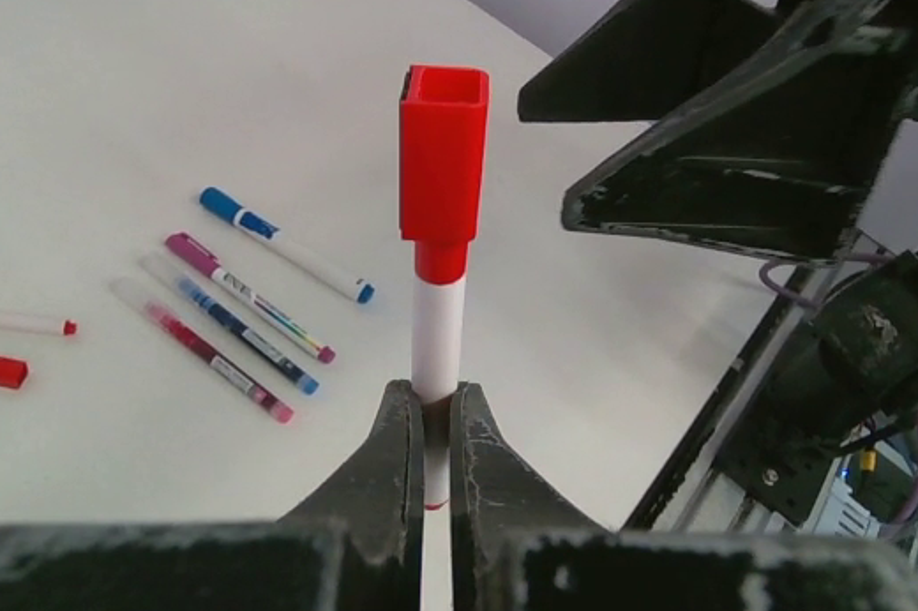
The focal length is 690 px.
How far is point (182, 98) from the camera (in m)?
0.565
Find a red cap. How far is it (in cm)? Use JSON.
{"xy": [445, 101], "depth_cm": 9.8}
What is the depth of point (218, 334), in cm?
43.5
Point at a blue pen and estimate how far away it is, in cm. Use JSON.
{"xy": [154, 264], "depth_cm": 45.5}
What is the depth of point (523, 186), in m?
0.619
